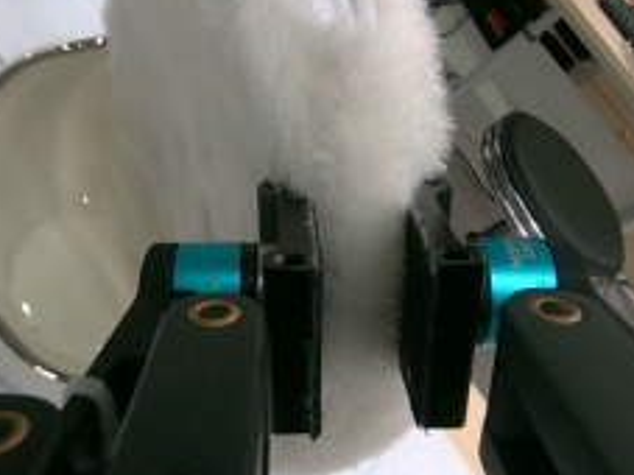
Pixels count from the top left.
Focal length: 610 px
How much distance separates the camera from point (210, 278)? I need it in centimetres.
9 centimetres.
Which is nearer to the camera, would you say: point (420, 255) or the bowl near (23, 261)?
Pretty sure it's point (420, 255).
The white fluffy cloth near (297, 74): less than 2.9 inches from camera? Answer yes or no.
no
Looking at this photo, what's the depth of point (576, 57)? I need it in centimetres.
161 centimetres or so.
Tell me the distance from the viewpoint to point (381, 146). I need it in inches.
Point (381, 146) sits about 4 inches away.
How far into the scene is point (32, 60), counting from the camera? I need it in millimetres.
Maybe 190 millimetres.
